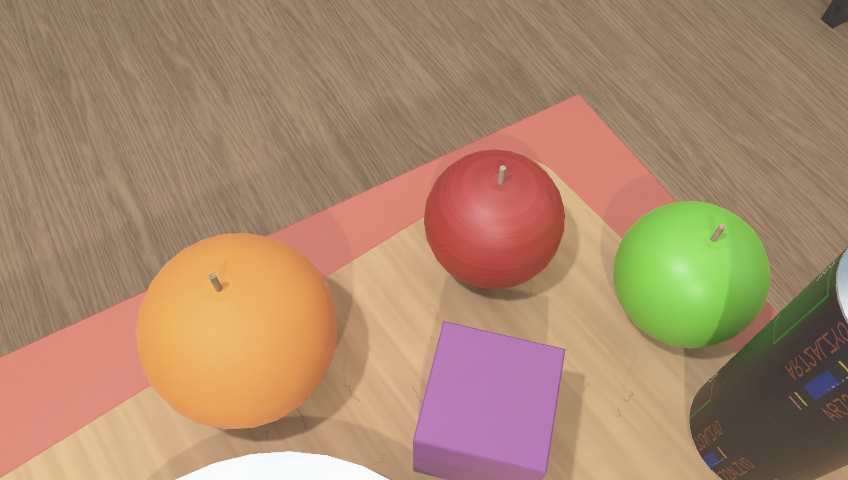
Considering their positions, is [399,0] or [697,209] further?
[399,0]

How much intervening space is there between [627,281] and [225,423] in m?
0.175

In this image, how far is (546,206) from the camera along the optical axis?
304 millimetres

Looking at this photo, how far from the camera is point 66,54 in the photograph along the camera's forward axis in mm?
1354

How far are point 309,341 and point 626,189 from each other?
19.9 centimetres

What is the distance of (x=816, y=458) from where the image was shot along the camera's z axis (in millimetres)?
240

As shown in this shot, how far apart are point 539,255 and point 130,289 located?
37.11 inches

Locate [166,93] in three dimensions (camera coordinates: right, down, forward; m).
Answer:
(-0.478, -0.272, 1.305)

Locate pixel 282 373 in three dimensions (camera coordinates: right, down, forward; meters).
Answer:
(-0.052, 0.050, 0.261)

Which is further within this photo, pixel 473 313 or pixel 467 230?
pixel 473 313

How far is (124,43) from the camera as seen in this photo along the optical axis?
53.95 inches

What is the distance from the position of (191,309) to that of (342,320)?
3.57 inches

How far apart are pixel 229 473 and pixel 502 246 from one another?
142 millimetres

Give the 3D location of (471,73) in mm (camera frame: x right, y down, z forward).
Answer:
(90, -317, 1338)

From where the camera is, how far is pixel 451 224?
303 mm

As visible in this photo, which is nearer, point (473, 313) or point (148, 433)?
point (148, 433)

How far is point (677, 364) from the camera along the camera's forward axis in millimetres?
323

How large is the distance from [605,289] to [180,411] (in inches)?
7.89

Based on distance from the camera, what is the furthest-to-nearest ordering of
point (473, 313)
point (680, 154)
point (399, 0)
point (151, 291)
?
point (399, 0) > point (680, 154) > point (473, 313) > point (151, 291)

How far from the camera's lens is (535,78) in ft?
4.374

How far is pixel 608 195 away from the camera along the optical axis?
375 mm

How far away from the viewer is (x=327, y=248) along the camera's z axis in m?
0.357

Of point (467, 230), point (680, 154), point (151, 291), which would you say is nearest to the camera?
point (151, 291)
